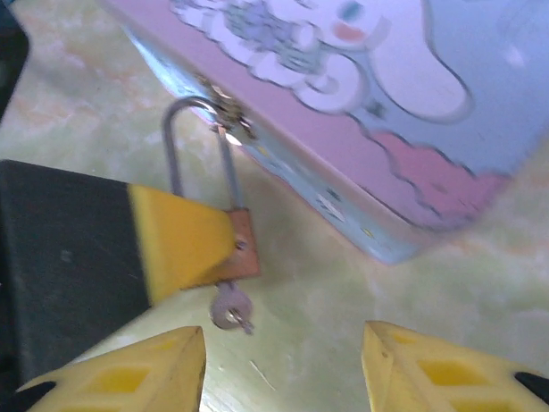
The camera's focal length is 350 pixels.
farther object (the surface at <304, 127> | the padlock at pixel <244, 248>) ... the padlock at pixel <244, 248>
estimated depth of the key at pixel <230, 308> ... 5 inches
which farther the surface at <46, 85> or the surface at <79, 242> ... the surface at <46, 85>
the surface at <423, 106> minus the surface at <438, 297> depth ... -2 inches
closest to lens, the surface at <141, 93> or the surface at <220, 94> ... the surface at <220, 94>
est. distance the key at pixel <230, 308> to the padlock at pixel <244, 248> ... 1 inch
